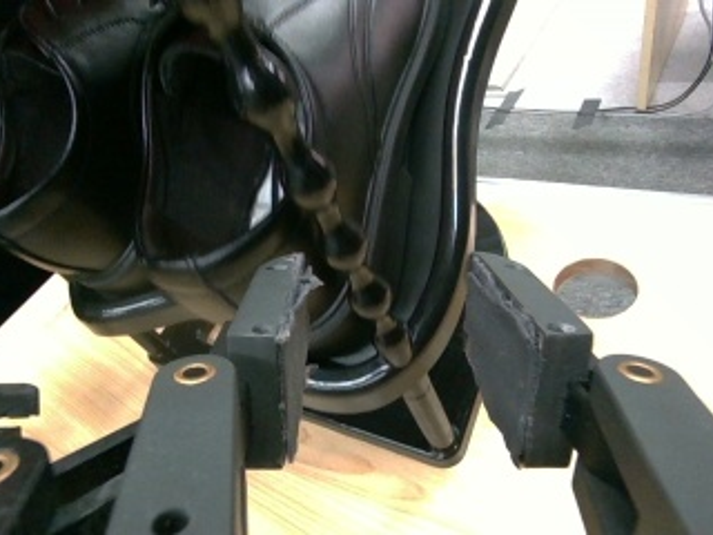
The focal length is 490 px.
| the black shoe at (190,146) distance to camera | 0.19 meters |
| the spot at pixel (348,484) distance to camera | 0.28 meters |
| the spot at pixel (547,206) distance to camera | 0.37 meters |
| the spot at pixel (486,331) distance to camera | 0.09 meters |
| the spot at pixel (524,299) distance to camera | 0.08 meters |
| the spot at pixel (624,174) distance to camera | 1.23 meters |
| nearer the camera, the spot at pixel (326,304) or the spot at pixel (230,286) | the spot at pixel (230,286) |
